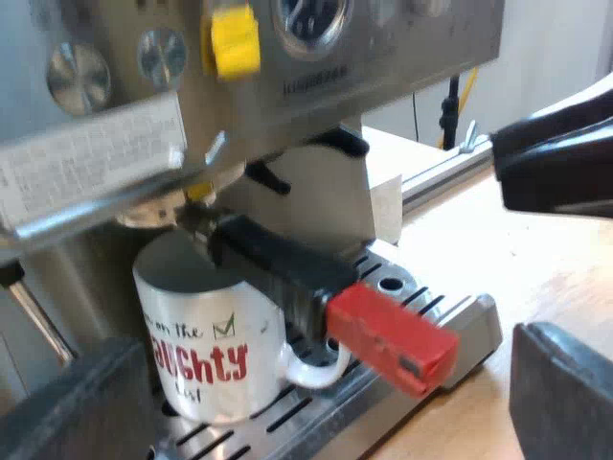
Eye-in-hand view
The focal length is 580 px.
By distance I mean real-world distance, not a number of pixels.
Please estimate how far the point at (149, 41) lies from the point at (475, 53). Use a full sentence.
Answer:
Between the point at (149, 41) and the point at (475, 53), the distance is 20.2 cm.
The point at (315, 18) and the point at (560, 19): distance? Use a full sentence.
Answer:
A straight line from the point at (315, 18) to the point at (560, 19) would be 156.0 cm long.
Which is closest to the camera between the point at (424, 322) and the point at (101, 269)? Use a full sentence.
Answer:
Of the point at (424, 322) and the point at (101, 269), the one in front from the camera's view is the point at (424, 322).
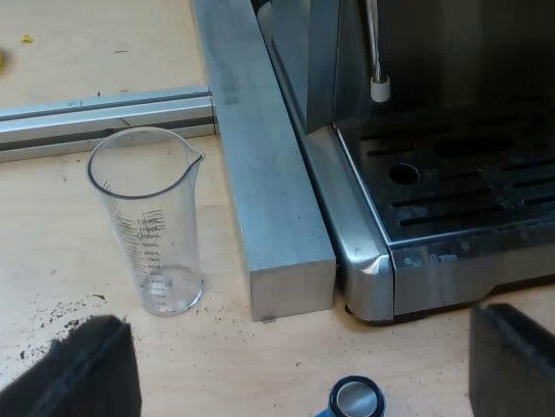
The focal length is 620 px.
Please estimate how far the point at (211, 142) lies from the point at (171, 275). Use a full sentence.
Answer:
Between the point at (211, 142) and the point at (171, 275), the distance is 16.9 cm.
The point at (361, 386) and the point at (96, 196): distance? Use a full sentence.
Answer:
A straight line from the point at (361, 386) to the point at (96, 196) would be 26.6 cm long.
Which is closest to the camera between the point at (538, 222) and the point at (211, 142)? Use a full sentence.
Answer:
Of the point at (538, 222) and the point at (211, 142), the one in front from the camera's view is the point at (538, 222).
